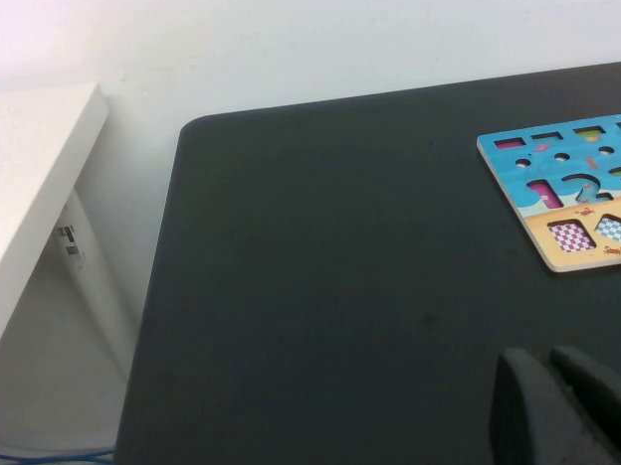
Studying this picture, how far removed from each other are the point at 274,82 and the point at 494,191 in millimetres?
290

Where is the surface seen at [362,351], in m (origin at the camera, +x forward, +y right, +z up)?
(0.370, 0.032, -0.073)

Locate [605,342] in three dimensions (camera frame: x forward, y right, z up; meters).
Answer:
(0.354, 0.171, -0.064)

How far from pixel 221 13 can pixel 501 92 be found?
294 mm

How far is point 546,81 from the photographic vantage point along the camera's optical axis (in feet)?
2.027

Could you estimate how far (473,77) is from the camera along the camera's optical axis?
66.1 centimetres

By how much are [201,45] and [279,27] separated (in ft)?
0.277

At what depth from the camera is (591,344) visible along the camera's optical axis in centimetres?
35.4

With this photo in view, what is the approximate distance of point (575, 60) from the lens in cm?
65.0

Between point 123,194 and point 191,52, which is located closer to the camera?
point 191,52

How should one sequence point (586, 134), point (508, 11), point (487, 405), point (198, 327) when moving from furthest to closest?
point (508, 11), point (586, 134), point (198, 327), point (487, 405)

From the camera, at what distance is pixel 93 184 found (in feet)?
2.452

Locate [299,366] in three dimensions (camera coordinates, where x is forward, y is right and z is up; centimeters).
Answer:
(36.7, -0.7, -8.1)

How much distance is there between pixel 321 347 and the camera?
37.7 centimetres

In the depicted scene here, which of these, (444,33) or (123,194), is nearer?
(444,33)

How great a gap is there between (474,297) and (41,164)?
1.339 ft

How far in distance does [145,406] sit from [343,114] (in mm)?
367

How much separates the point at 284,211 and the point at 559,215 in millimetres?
211

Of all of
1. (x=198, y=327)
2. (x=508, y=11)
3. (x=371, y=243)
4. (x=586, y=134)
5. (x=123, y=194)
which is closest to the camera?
(x=198, y=327)

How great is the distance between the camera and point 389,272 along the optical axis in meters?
0.424

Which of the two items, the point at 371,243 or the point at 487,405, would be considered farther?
the point at 371,243

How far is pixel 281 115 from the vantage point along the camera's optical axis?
63.5 centimetres

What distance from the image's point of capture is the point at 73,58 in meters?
0.655
